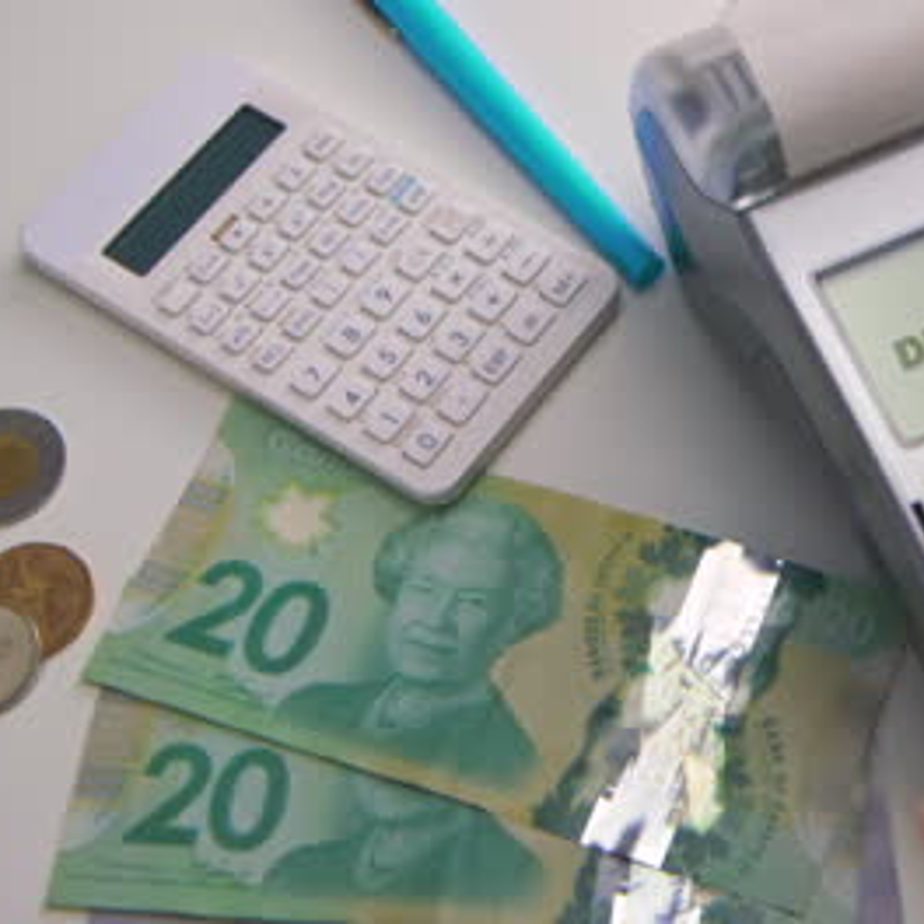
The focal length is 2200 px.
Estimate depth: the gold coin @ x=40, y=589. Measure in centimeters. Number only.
44.9

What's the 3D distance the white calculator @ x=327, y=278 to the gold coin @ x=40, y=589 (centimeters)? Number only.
8.8

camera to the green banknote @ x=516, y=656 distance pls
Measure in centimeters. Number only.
43.7

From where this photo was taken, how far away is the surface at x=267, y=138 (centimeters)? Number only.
48.8

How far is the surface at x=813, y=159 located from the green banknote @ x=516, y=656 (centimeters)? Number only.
11.5

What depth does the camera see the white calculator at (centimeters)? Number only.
47.3

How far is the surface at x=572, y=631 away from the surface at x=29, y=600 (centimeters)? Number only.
11.2

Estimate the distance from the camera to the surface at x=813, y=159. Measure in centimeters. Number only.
41.2

